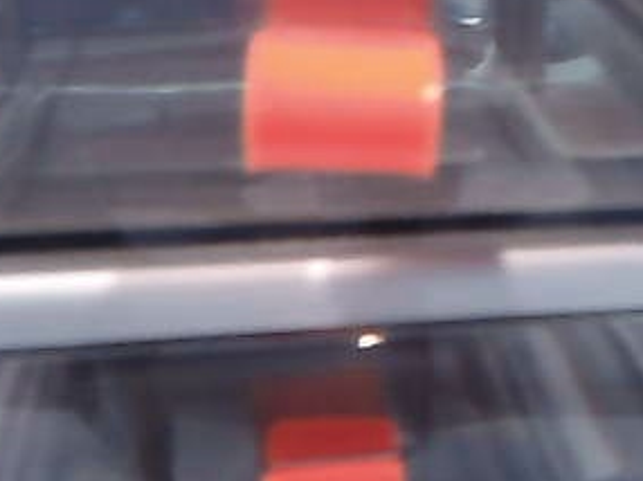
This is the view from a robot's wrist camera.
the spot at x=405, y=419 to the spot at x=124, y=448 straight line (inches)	1.3
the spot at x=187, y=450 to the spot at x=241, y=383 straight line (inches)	0.4
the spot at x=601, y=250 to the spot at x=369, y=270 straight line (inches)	1.0
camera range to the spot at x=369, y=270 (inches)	4.0
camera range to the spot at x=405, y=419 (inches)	4.9
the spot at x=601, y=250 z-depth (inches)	4.1
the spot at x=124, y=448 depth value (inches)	4.8
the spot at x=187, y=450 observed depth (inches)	4.8
